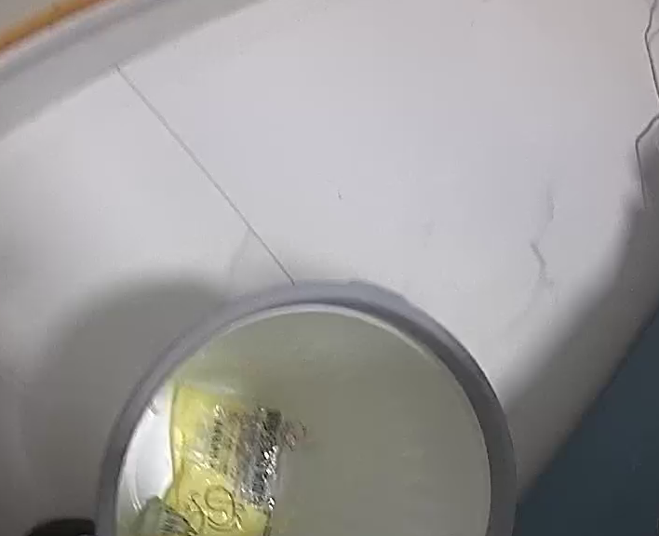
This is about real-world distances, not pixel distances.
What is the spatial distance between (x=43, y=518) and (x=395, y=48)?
589 mm

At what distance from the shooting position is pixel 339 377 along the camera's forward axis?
34.9 cm

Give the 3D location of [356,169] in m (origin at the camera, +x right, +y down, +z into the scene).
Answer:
(0.028, -0.097, 0.558)

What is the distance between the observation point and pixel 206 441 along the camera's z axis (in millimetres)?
396

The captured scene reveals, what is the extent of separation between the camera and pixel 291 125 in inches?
21.31

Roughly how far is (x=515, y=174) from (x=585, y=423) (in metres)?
0.292

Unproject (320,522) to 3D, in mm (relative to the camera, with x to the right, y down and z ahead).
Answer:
(-4, 184, 389)

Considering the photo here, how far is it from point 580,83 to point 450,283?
446mm

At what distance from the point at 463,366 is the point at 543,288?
1.309ft

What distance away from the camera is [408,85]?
0.618 m

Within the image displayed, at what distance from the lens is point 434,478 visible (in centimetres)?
30.7

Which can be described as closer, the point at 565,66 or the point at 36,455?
the point at 36,455

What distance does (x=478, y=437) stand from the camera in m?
0.275

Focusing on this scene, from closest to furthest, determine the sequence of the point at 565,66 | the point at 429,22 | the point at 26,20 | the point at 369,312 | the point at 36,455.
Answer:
the point at 369,312, the point at 26,20, the point at 36,455, the point at 429,22, the point at 565,66

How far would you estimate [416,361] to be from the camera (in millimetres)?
289

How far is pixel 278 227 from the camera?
0.507m

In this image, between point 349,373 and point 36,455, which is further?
point 36,455
